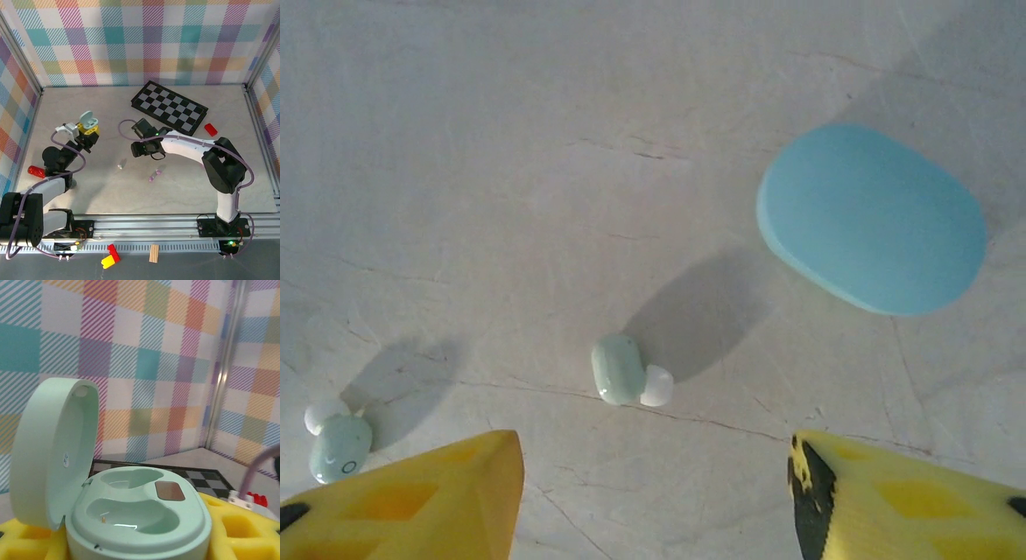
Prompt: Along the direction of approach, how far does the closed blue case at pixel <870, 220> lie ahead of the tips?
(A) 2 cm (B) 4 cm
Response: (B)

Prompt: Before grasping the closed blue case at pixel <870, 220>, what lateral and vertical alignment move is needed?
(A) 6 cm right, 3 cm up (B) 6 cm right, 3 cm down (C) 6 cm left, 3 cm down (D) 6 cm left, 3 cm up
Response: (A)

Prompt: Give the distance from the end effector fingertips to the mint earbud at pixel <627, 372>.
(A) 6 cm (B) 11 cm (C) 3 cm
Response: (A)

